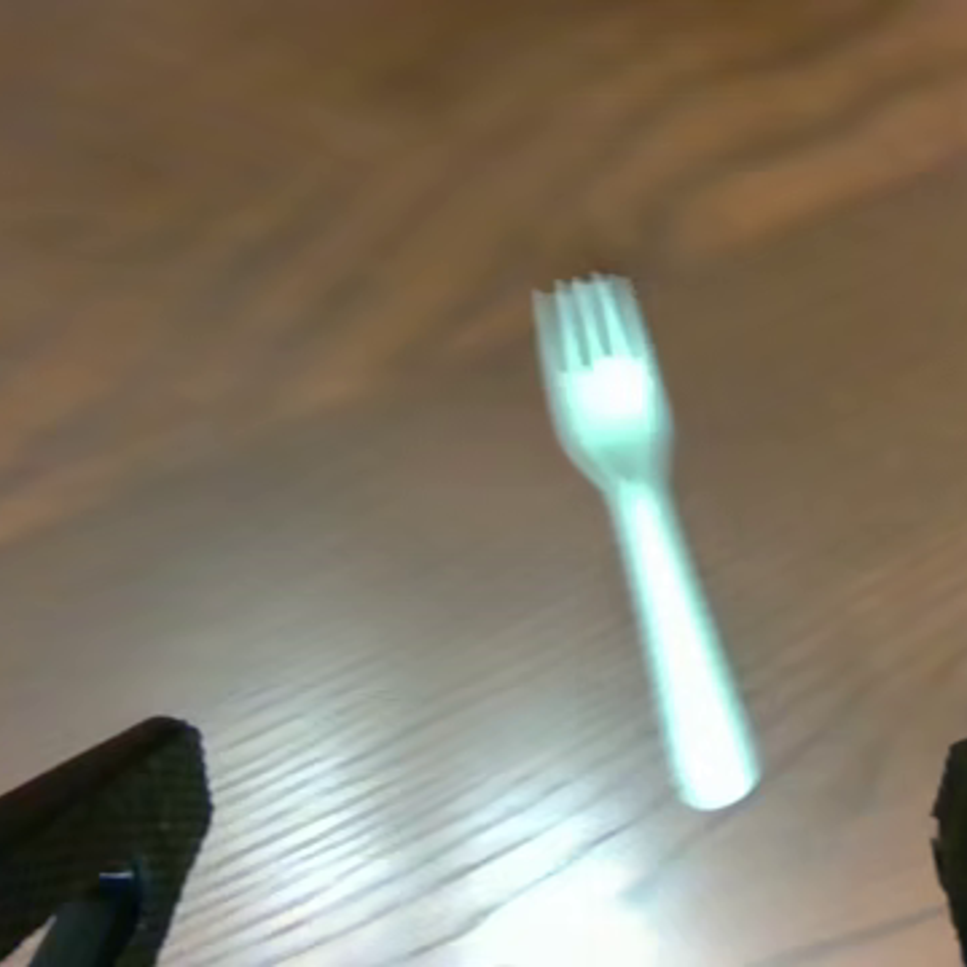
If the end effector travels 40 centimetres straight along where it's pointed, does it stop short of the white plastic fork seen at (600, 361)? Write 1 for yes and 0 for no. 0
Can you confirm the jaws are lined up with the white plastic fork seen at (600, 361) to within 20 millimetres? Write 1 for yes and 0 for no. 1
